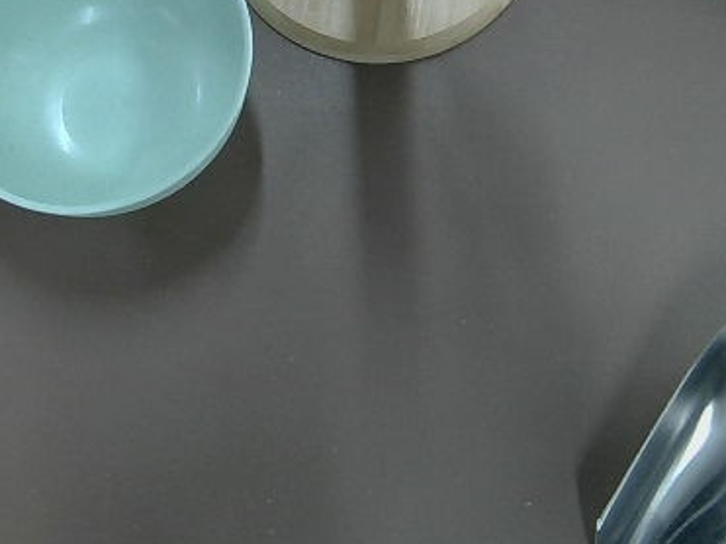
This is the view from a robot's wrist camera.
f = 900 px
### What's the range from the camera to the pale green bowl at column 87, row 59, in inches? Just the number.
15.9

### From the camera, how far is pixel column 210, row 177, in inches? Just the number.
15.9

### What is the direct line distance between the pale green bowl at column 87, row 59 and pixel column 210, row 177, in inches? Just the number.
3.1

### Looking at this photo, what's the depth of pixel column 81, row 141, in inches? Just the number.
15.7

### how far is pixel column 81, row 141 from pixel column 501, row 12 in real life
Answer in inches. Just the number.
7.9

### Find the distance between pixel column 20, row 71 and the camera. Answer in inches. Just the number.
15.4

